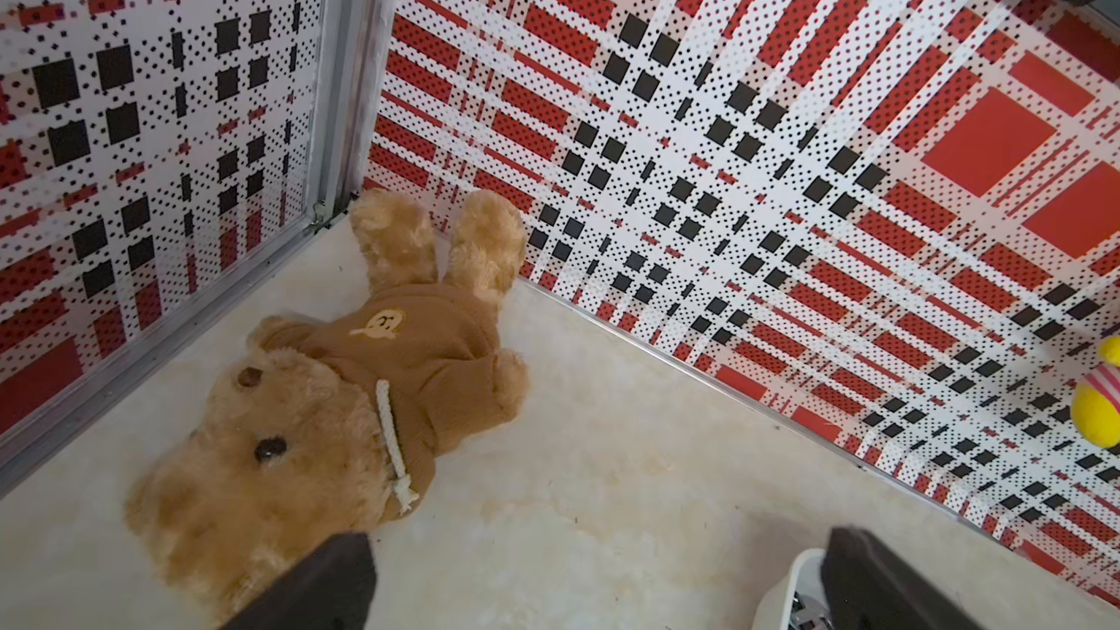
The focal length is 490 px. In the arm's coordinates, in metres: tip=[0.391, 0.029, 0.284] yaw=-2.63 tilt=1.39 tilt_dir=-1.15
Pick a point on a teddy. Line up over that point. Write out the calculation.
Teddy: at (348, 400)
Spot straight below the gripper: below the picture
Offset right in the picture: about -0.070 m
Offset up in the picture: about 0.136 m
Picture right, in the arm's axes = (cos(yaw), sin(yaw)) = (cos(-2.63), sin(-2.63)) = (-0.872, -0.490)
Picture up, in the arm's axes = (-sin(yaw), cos(yaw)) = (0.490, -0.872)
Move = offset right * picture right + offset up * picture up = -0.070 * (-0.872, -0.490) + 0.136 * (0.490, -0.872) = (0.128, -0.084) m
Goal = tip + move = (0.391, 0.029) + (0.128, -0.084) = (0.519, -0.055) m
Length of the move = sqrt(0.128^2 + (-0.084)^2) = 0.153 m
Lined up before the move (within 0.02 m)? 0.153 >= 0.02, so no
